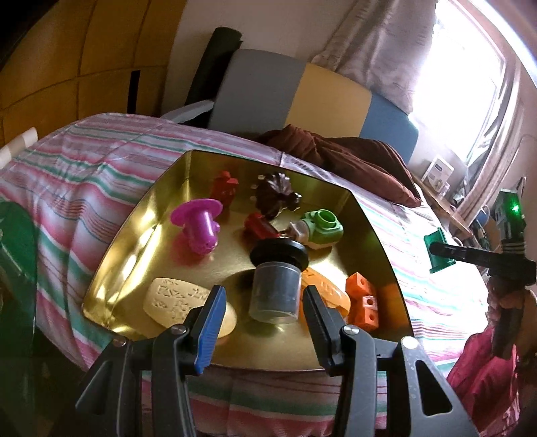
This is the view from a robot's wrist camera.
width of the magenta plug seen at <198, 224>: 4.9 cm
